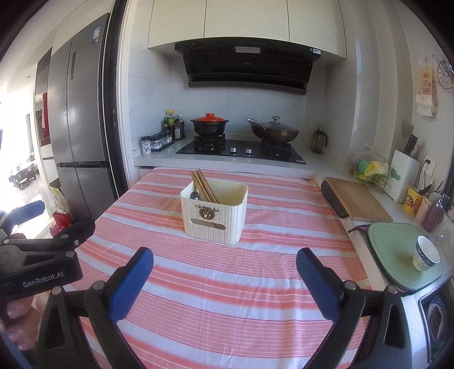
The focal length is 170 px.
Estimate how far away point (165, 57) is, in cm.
97.2
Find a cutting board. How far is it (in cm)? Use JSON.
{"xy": [358, 201], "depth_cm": 51.4}
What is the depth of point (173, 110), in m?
1.237
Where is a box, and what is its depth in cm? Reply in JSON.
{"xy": [220, 223], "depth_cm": 42.5}
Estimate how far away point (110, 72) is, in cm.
60.1
